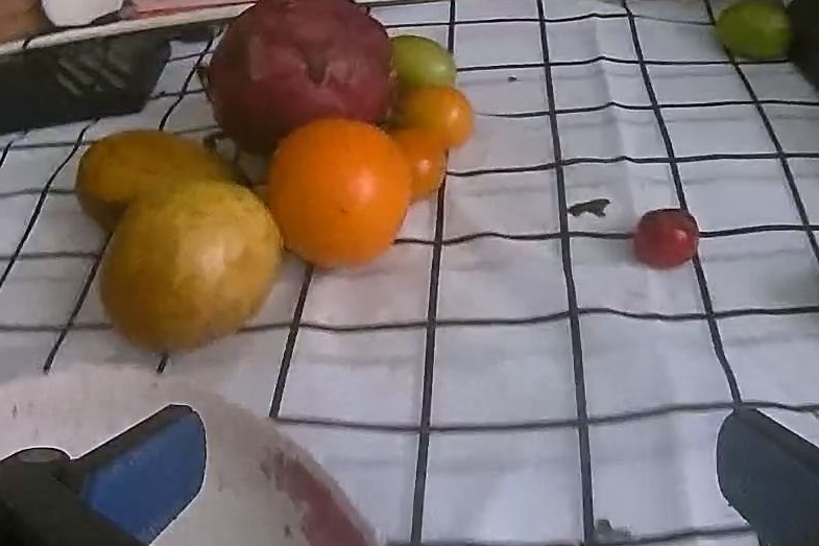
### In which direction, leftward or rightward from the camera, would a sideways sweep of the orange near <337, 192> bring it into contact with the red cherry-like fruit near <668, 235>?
Rightward.

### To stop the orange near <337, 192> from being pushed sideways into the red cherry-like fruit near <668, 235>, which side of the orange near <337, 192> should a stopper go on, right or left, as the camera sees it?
Right.

